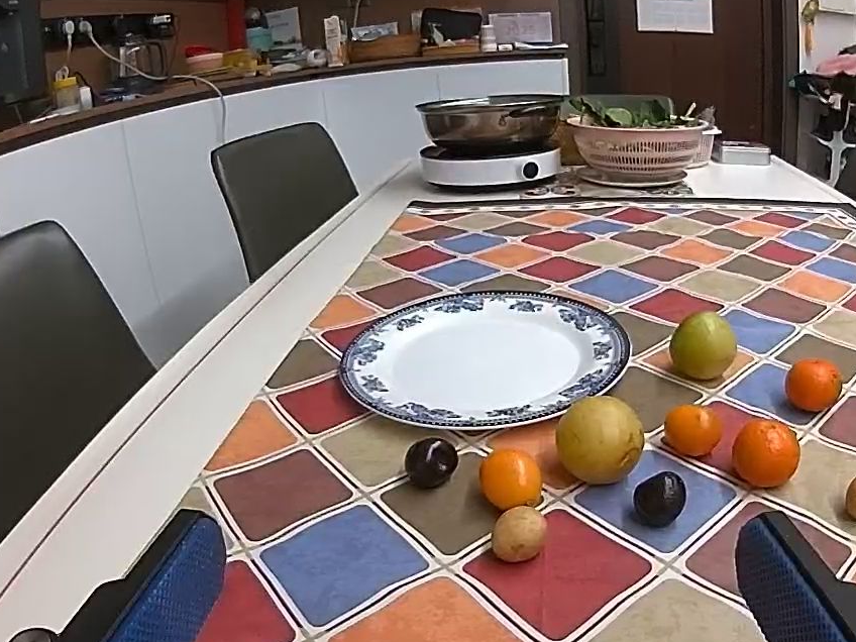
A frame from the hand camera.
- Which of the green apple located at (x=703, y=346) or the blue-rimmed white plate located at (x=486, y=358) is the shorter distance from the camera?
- the green apple
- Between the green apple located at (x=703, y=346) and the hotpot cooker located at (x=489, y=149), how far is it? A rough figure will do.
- 70 centimetres
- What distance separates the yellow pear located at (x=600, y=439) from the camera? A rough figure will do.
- 32 centimetres
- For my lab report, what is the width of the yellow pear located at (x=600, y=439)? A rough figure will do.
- 5 centimetres
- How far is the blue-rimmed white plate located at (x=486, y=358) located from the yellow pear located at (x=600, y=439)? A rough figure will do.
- 17 centimetres
